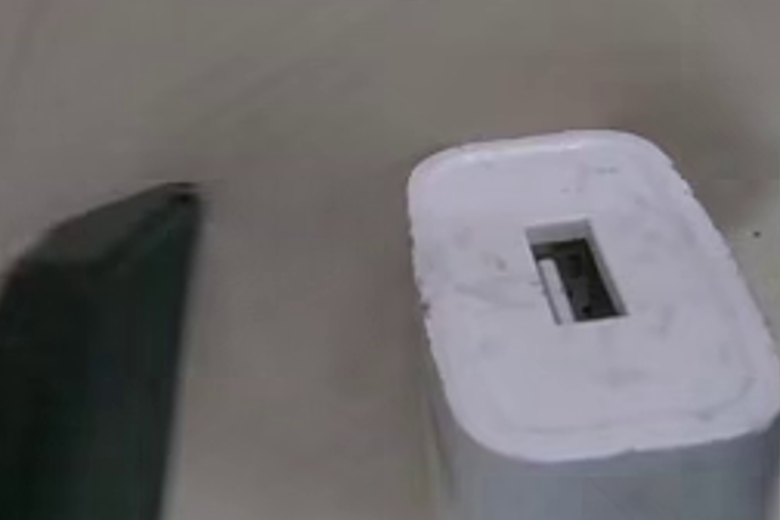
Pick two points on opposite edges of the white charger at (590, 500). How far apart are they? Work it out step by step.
True span ≈ 2.4 cm
Endpoints: (440, 516), (778, 482)
Span in pixels = sqrt((778 - 440)^2 + (516 - 482)^2) = 340 px
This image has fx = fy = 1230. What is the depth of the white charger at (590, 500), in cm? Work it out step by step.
Depth = focal length * true span / span in pixels = 1230 * 2.4 / 340 = 8.7 cm
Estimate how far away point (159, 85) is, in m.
0.098
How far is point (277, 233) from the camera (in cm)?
10.5
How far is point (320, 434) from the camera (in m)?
0.113
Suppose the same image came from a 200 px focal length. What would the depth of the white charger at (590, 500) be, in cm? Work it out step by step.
Depth = focal length * true span / span in pixels = 200 * 2.4 / 340 = 1.4 cm
